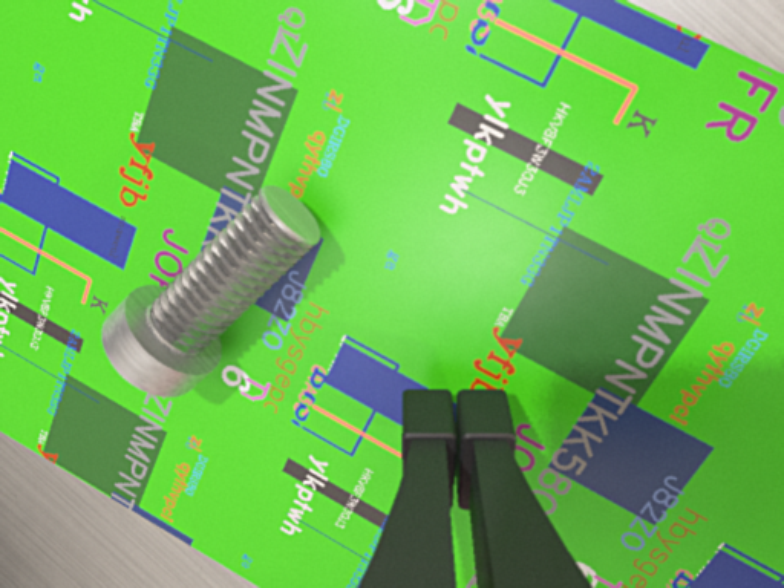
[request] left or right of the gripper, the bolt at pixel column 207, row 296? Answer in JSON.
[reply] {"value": "left"}
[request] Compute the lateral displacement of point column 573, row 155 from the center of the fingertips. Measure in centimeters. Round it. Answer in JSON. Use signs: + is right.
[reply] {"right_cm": 2}
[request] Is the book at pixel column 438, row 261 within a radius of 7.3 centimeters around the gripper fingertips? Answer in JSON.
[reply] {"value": true}
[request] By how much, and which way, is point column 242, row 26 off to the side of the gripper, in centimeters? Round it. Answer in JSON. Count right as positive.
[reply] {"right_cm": -5}
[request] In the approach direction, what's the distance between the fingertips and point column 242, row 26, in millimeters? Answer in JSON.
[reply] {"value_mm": 38}
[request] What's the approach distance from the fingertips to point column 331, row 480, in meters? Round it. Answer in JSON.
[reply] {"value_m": 0.01}
